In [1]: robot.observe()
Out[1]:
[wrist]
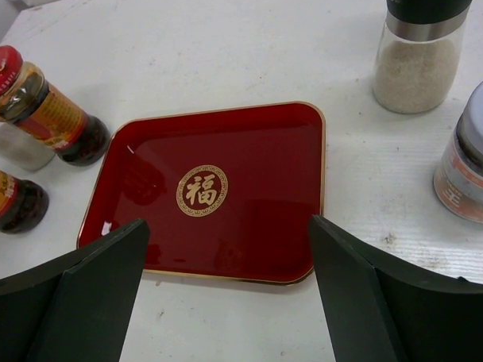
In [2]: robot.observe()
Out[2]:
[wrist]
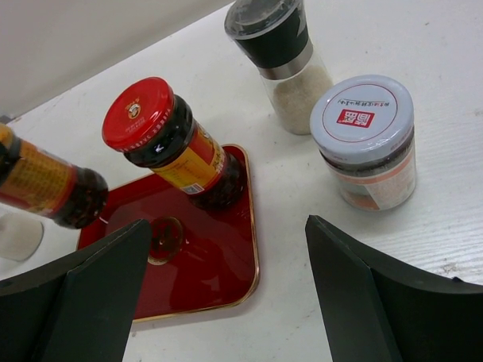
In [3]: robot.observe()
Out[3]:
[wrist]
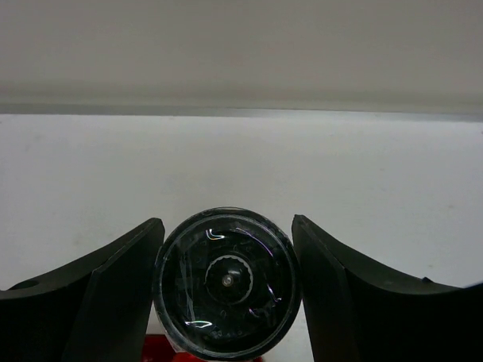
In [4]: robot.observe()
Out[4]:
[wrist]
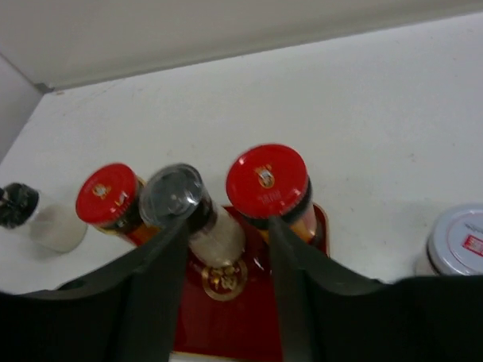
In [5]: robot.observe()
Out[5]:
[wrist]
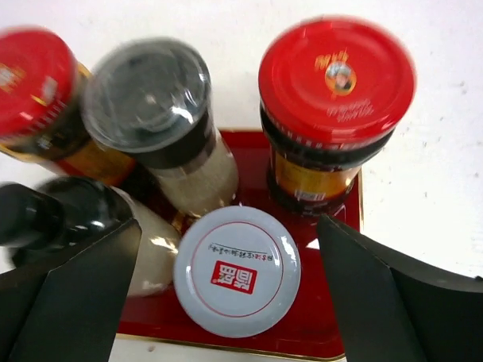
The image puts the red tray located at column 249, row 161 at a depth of 0.270 meters.
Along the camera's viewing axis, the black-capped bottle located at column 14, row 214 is 0.117 meters out.
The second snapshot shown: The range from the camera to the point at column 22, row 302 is 0.061 meters.
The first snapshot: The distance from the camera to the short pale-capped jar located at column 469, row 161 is 0.176 meters.
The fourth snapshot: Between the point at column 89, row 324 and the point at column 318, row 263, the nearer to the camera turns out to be the point at column 89, row 324.
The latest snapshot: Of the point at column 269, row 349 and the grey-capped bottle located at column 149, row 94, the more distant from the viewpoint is the point at column 269, row 349.
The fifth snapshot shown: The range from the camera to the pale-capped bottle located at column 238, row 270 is 0.148 meters.
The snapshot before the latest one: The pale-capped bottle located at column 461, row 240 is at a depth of 0.217 meters.
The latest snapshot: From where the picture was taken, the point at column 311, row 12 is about 0.326 meters away.
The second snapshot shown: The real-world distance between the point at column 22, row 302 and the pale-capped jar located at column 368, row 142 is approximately 0.174 meters.
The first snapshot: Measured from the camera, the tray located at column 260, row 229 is 0.271 meters away.
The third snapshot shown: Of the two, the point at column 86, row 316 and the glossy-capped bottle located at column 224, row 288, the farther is the glossy-capped bottle located at column 224, row 288.
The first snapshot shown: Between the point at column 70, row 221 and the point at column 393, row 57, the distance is 0.357 meters.
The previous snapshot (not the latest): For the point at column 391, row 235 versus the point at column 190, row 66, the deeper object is the point at column 190, row 66.
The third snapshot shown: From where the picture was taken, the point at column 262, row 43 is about 0.402 meters away.
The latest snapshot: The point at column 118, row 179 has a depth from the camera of 0.224 meters.
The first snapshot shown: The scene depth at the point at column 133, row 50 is 0.455 meters.
